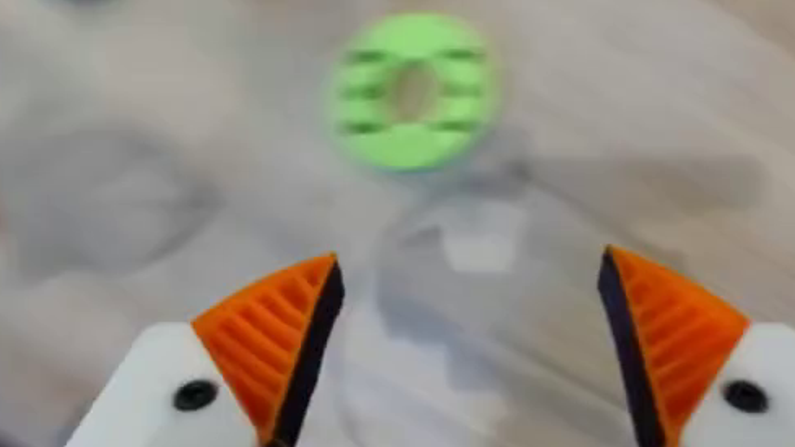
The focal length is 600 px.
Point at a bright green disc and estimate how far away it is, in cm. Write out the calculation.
Position in the image: (428, 41)
Endpoints: (413, 13), (413, 169)
Span in pixels = 169 − 13 = 156 px
Actual span ≈ 8.7 cm
Depth = focal length × actual span ÷ span in pixels = 600 × 8.7 ÷ 156 = 33.5 cm
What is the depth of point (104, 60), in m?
0.364
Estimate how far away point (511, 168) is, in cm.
35.7
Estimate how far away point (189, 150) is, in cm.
36.6
